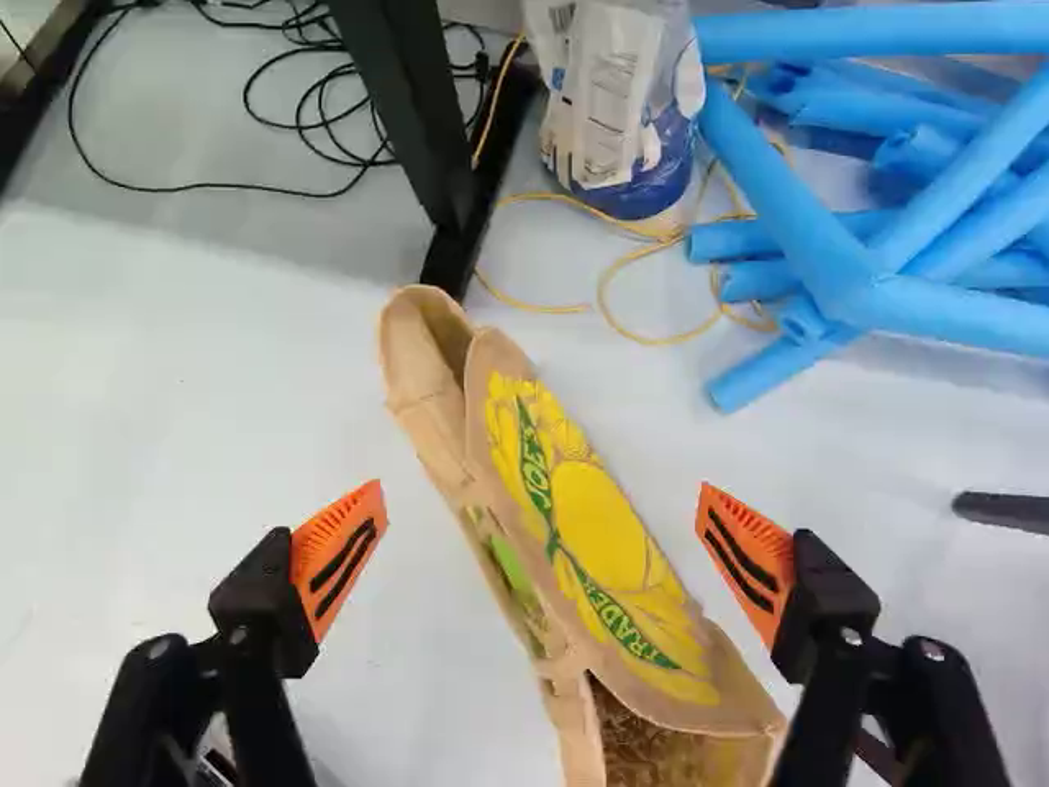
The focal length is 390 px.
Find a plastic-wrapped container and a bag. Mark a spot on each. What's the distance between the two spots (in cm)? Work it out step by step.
Plastic-wrapped container: pixel (625, 109), depth ~ 47.0 cm
Bag: pixel (574, 494), depth ~ 45.8 cm
Gap in the image plane ~ 46.6 cm
Depth gap = 47.0 - 45.8 = 1.2 cm
Total distance = sqrt(gap in the image plane**2 + depth gap**2) = sqrt(46.6**2 + 1.2**2) = 46.6 cm
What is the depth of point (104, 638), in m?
0.558
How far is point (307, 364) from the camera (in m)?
0.622
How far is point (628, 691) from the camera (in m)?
0.282
